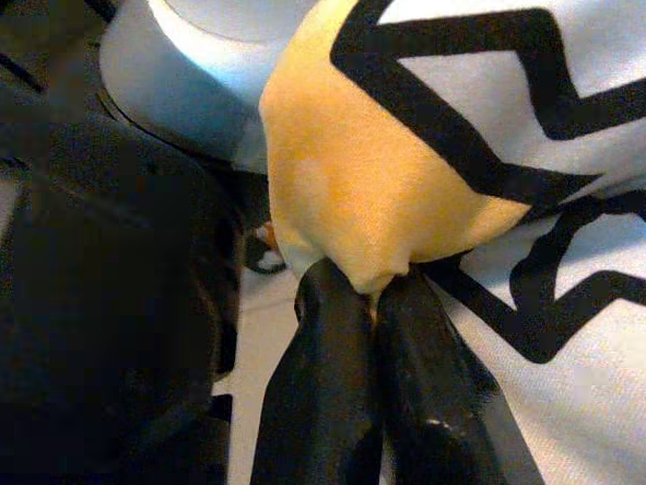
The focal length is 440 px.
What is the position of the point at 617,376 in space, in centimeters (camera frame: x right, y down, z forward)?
(4.4, 2.0, 6.6)

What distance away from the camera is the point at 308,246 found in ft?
0.28

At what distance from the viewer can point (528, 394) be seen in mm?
74

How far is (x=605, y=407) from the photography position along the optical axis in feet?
0.22

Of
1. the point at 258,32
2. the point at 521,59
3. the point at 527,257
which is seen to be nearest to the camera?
the point at 521,59

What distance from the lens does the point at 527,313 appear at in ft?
0.25

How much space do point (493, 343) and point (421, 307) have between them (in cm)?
1.9

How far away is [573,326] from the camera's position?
0.237 feet

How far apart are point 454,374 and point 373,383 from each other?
1.1cm

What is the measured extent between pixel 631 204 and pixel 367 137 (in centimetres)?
4.9

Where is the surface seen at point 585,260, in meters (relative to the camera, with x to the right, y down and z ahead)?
(0.046, 0.003, 0.077)

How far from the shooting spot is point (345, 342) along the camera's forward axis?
6.6 cm

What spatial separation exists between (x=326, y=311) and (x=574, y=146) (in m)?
0.04

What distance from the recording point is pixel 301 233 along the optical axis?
3.30 inches

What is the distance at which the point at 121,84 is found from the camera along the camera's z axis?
0.492 ft

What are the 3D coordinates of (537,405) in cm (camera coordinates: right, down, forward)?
(3.5, 2.7, 7.3)

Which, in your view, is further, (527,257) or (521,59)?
(527,257)

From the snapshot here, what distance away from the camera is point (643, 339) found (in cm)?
6.4

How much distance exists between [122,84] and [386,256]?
12.3 centimetres

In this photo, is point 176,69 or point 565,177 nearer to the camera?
point 565,177

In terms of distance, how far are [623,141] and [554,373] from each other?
0.123 ft

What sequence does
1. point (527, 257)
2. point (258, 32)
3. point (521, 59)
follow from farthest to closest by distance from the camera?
point (258, 32) > point (527, 257) > point (521, 59)
